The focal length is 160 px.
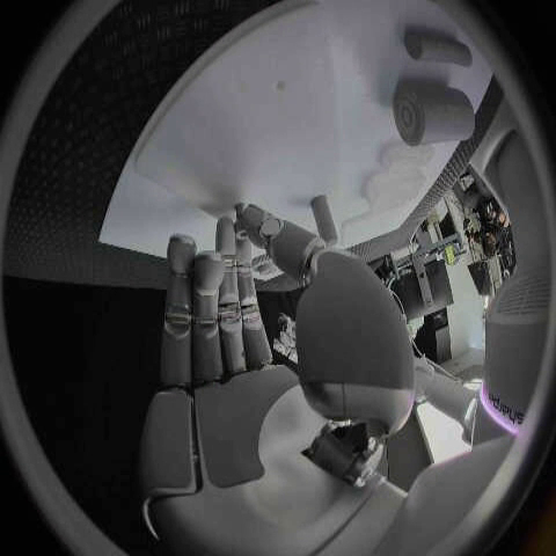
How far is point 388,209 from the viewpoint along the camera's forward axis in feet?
0.645

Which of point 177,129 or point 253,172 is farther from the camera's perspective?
point 253,172

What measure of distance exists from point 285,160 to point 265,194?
30 mm

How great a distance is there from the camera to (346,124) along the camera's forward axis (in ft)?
0.253

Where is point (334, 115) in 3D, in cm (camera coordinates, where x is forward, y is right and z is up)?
(6.6, 3.4, 7.4)

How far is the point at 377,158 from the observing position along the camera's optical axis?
0.107 m

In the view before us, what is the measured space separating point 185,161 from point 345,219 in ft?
0.701

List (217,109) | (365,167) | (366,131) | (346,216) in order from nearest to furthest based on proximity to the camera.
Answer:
(217,109) < (366,131) < (365,167) < (346,216)

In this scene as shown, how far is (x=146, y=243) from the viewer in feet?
0.460

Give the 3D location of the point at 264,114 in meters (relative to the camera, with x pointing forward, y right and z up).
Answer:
(0.060, -0.005, 0.064)

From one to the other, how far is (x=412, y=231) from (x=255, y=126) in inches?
22.60

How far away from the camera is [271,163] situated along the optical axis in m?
0.091

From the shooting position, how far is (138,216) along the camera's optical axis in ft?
0.333

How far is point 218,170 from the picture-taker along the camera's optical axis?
84 millimetres

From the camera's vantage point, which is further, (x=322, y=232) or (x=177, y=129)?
(x=322, y=232)

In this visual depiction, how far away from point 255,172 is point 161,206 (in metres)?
0.082

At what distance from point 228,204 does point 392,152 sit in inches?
5.94

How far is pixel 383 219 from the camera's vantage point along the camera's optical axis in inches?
9.14

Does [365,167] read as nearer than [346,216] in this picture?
Yes

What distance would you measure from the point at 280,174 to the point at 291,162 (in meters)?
0.011

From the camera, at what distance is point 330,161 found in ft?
0.327

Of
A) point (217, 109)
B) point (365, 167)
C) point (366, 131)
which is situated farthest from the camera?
point (365, 167)

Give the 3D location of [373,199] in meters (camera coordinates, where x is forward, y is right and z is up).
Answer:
(0.171, 0.131, 0.083)
